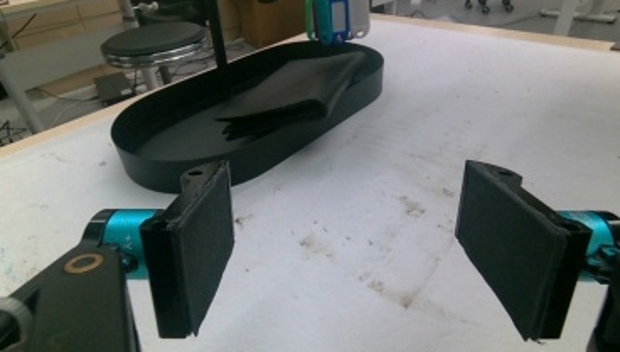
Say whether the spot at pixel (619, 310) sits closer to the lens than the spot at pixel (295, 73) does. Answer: Yep
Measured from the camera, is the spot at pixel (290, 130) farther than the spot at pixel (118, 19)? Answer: Nope
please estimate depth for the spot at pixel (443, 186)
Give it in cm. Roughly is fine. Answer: 26 centimetres
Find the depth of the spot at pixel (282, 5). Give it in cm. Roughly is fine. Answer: 245 centimetres
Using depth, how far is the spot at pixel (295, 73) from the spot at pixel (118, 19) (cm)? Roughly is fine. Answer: 176 centimetres
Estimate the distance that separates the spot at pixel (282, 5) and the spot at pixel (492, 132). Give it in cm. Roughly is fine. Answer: 242 centimetres
